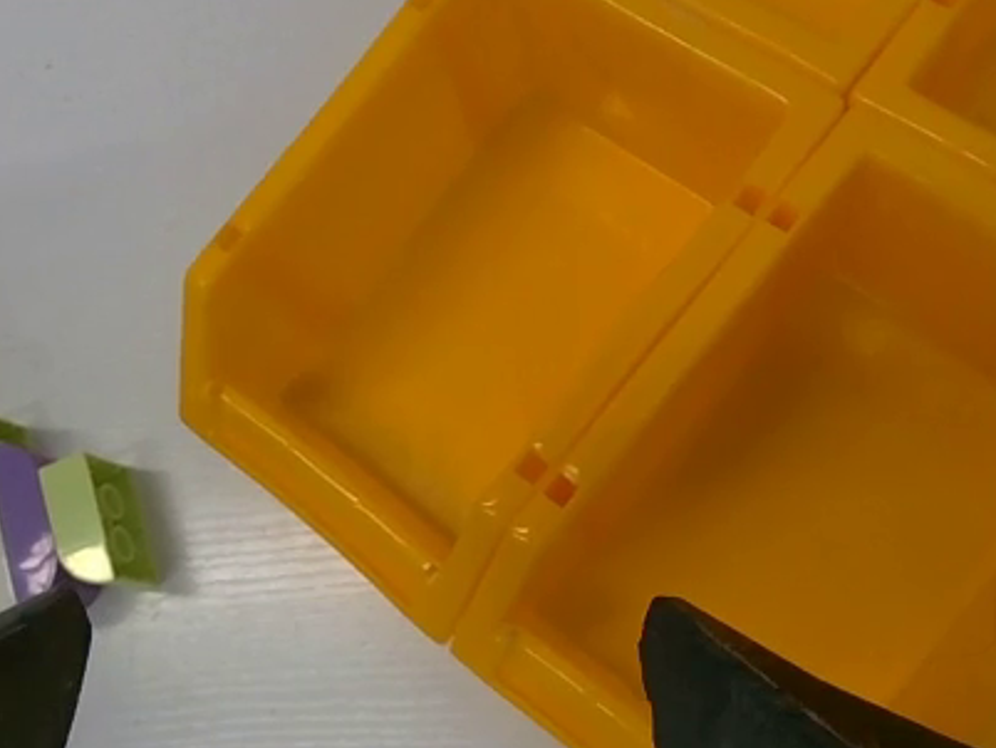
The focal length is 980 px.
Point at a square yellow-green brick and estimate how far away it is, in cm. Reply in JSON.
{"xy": [90, 491], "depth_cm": 33.0}
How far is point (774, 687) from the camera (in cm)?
10.4
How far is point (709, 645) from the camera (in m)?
0.12
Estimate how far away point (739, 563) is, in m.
0.30
